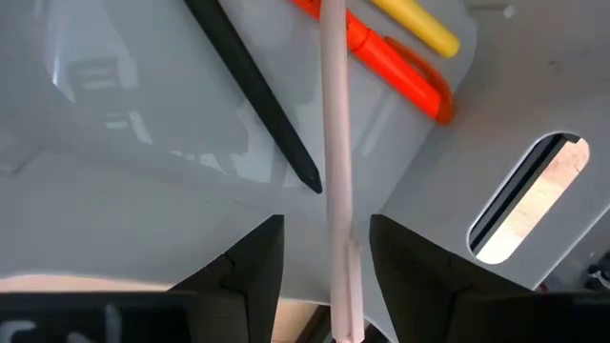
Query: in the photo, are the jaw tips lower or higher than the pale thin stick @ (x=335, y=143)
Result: The jaw tips are lower in the photo.
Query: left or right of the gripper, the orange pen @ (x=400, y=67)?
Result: Hmm, right.
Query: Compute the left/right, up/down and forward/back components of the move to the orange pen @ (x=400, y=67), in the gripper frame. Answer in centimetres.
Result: Go 3.1 centimetres right, 5.2 centimetres up and 4.4 centimetres forward.
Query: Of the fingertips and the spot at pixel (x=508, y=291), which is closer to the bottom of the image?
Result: The spot at pixel (x=508, y=291) is closer to the bottom edge than the fingertips.
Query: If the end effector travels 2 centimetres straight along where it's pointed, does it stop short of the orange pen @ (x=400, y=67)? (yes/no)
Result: yes
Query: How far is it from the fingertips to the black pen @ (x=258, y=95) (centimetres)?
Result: The gap is 5.8 centimetres.
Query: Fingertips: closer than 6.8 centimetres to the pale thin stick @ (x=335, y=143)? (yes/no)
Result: yes
